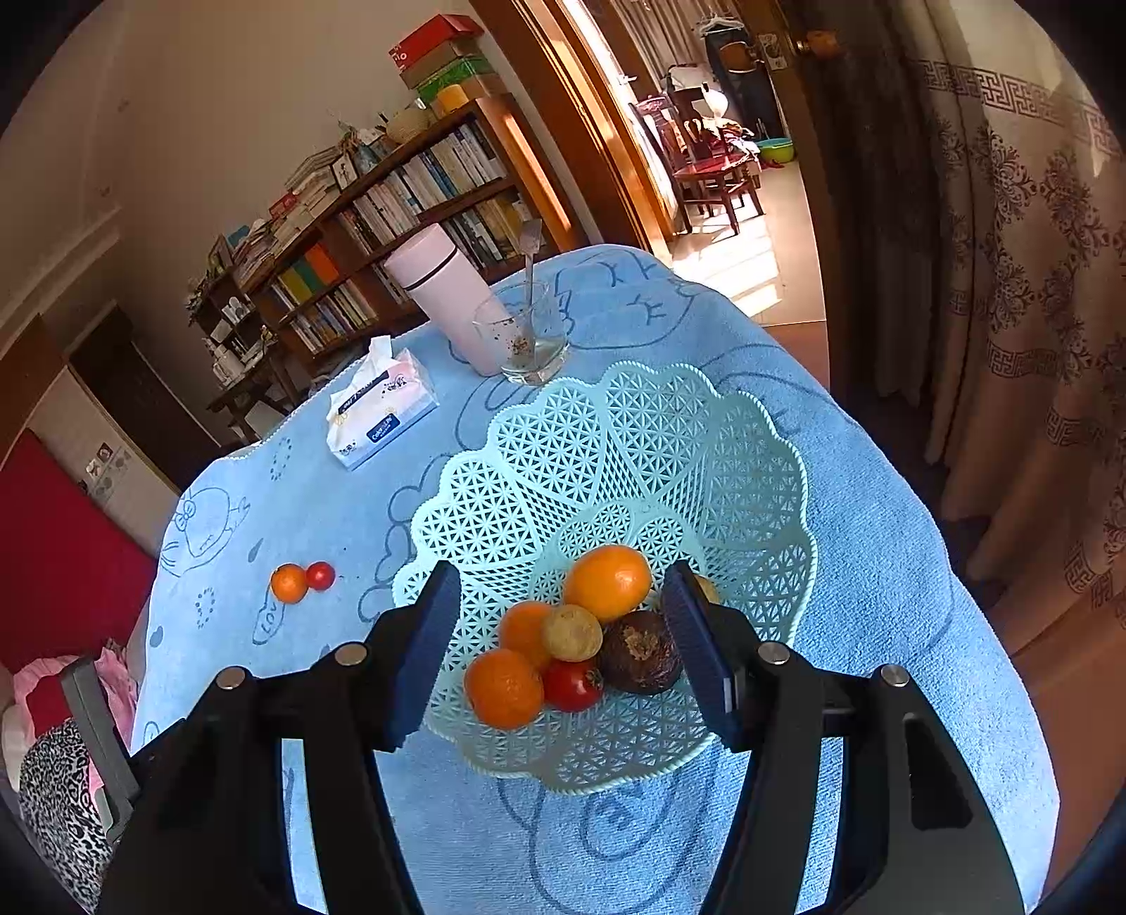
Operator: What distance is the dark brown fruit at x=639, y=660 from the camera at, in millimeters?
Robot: 169 mm
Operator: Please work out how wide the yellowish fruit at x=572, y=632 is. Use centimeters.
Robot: 2.6 cm
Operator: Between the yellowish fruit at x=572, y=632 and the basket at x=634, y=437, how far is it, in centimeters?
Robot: 12.3 cm
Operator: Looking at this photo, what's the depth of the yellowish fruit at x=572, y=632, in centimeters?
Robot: 17.3 cm
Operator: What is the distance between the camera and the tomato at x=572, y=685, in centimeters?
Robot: 17.2 cm
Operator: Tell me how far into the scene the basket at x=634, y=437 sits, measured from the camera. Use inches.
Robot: 9.9 in
